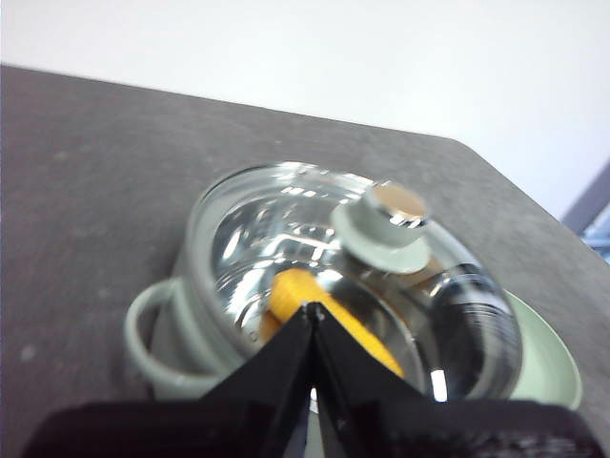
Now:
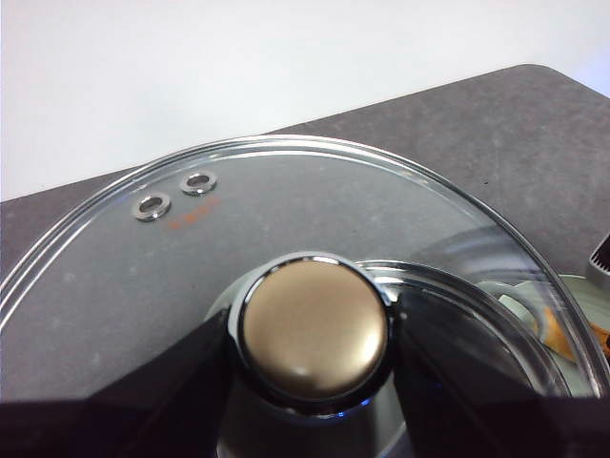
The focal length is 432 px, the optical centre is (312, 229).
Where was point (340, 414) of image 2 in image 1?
moved
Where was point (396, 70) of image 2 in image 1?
[358, 95]
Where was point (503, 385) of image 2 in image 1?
on the gripper
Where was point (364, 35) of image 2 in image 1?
[343, 51]
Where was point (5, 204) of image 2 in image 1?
out of view
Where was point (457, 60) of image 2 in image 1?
[405, 109]
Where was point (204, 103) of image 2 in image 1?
[184, 43]
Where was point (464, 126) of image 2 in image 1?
[402, 160]
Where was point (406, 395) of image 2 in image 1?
on the gripper
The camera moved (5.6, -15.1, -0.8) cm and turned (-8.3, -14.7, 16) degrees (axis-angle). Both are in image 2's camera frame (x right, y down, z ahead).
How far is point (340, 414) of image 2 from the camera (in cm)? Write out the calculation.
Same point in image 1: it moved, so can't triangulate
Depth by eye ≈ 9.9 cm
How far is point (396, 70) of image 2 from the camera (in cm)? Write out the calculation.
Same point in image 1: (358, 95)
Lens distortion: small
With the camera's turn undone = (358, 95) rotated by (8.3, 14.7, -16) degrees = (427, -11)
Parallax in y = -11 − 70 = -81 px
Pixels from centre = -11 − 229 = -240 px
Depth = (focal length × move down − pixels from centre × move ahead) ÷ parallax = (432 × (-15.1) − (-240) × (-0.8)) ÷ (-81) = (-6523.2 − 192) ÷ (-81) = -6715.2 ÷ (-81) = 82.9 cm
